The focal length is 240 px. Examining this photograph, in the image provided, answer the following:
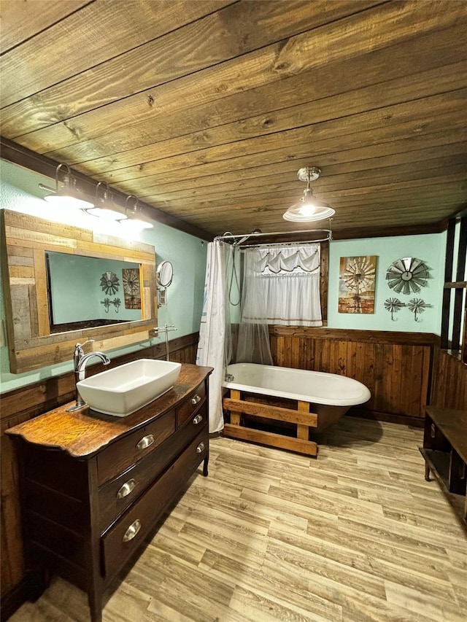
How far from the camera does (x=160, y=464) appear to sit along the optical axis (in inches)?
54.6

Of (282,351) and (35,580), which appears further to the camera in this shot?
(282,351)

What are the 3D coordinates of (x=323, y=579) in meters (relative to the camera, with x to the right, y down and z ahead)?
(0.48, 1.44, 1.28)

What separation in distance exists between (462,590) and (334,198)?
2.46 m

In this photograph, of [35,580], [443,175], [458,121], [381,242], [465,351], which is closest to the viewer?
[458,121]

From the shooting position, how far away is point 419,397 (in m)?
2.75

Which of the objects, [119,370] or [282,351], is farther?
[282,351]

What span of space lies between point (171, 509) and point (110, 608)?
1.85 feet

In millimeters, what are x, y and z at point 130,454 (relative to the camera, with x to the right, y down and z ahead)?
(-505, 703, 1173)

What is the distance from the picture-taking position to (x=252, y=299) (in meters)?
3.06

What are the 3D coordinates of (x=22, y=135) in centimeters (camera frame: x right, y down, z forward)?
(-100, -83, 114)

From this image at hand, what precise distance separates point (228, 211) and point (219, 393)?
1817 millimetres

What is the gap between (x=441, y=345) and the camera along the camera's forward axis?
2.48 metres

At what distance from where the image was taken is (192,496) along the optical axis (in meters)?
1.81

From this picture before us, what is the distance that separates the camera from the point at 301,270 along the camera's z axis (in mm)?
3164

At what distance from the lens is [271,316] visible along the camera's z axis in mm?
3273

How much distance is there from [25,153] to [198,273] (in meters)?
1.76

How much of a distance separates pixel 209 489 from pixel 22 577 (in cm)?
110

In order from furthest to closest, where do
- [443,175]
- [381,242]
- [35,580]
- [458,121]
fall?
[381,242], [443,175], [35,580], [458,121]

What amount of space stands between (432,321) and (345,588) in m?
2.59

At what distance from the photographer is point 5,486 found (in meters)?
1.15

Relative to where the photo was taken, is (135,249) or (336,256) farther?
(336,256)

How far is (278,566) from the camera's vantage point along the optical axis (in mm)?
1346
